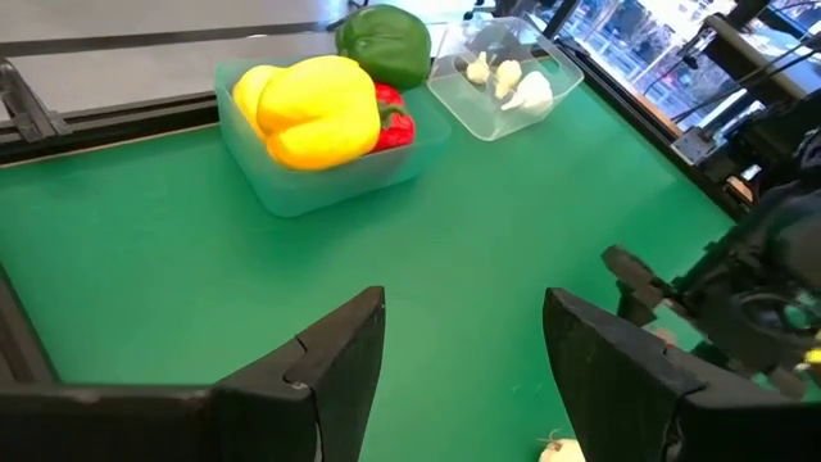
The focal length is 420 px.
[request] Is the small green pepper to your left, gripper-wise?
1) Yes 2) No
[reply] 1
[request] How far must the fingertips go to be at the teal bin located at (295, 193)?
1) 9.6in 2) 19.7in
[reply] 1
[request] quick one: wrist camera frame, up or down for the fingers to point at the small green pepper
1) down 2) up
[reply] 2
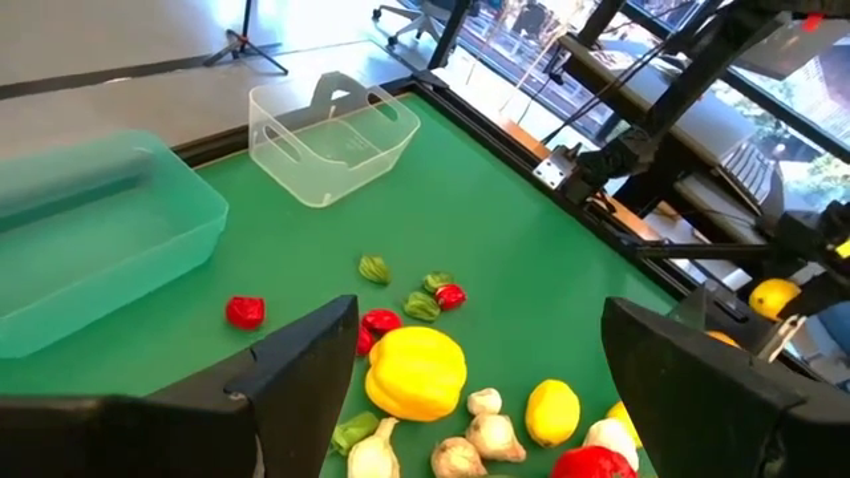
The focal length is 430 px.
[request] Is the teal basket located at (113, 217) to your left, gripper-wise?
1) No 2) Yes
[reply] 2
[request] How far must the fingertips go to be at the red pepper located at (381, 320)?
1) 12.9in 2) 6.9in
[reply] 1
